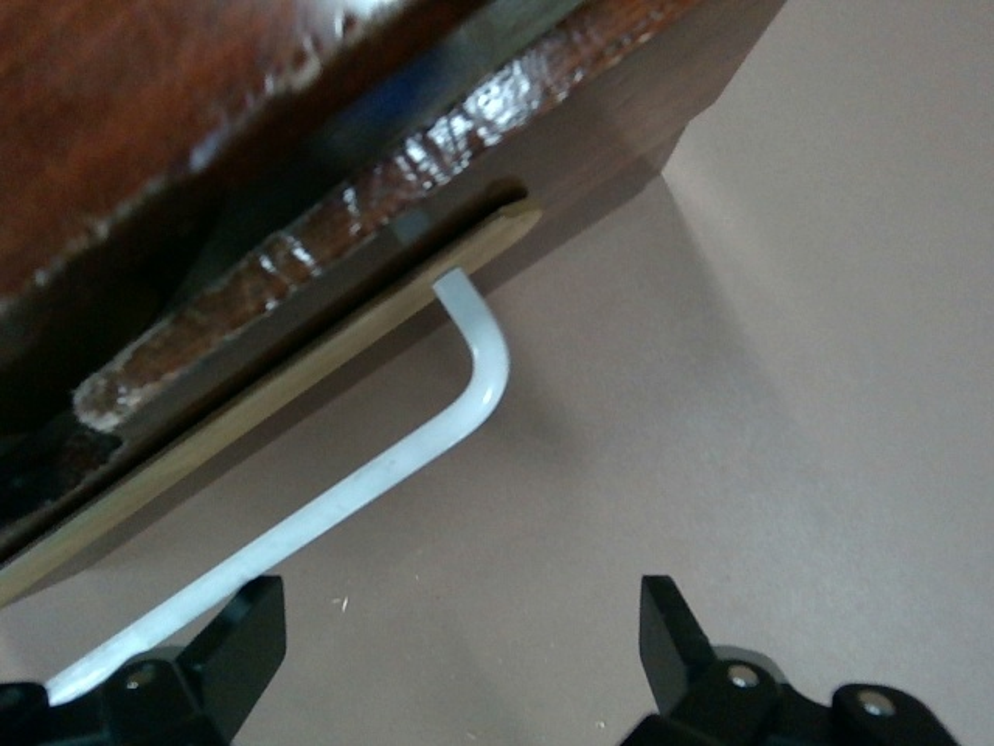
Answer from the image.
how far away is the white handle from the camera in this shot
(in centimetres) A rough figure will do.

15

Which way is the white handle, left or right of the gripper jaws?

left

